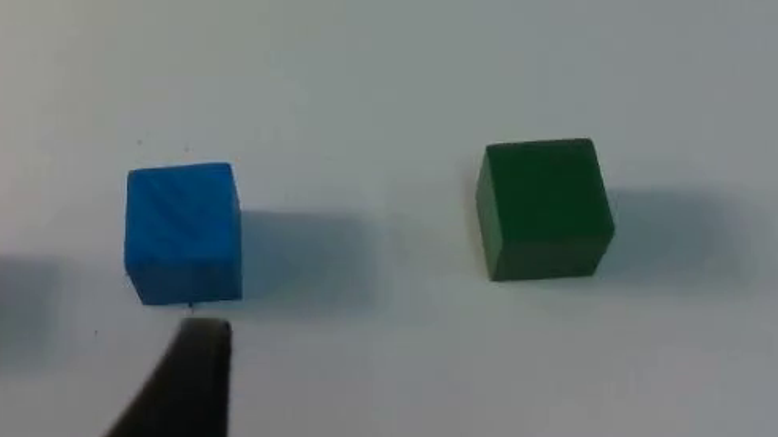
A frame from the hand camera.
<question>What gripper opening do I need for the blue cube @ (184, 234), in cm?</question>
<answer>5.1</answer>
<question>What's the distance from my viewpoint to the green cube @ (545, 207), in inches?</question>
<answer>16.8</answer>
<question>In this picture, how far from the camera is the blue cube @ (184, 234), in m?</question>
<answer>0.433</answer>
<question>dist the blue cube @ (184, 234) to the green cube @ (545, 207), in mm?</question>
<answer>160</answer>
